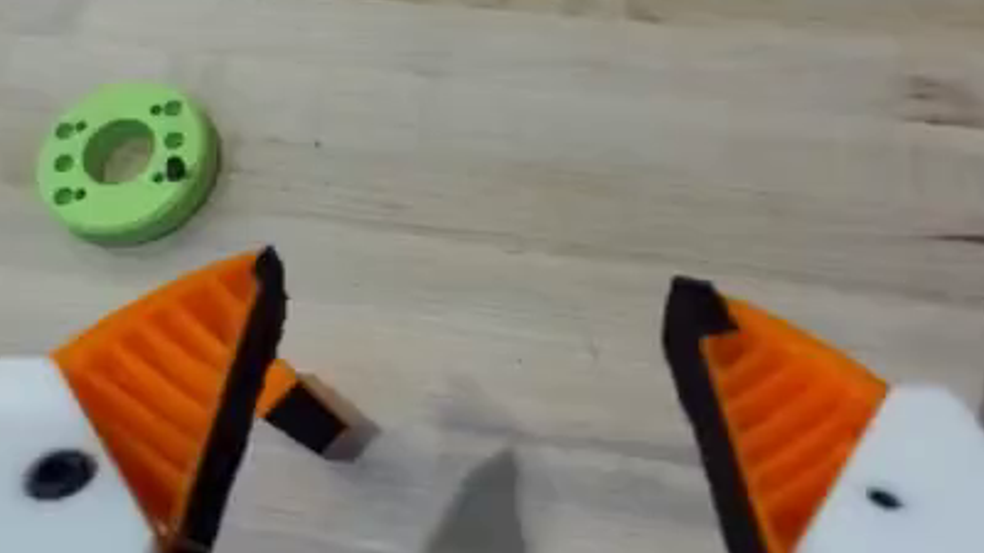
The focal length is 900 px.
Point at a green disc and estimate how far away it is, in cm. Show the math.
Pixel: (126, 160)
Opposite edges: (66, 226), (191, 100)
Span in the image = √((191 - 66)² + (226 - 100)²) = 177 px
Actual span ≈ 8.7 cm
Distance = focal length × actual span / span in the image = 900 × 8.7 / 177 = 44.2 cm
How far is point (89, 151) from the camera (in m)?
0.458
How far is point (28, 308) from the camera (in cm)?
44.5
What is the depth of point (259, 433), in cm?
40.7
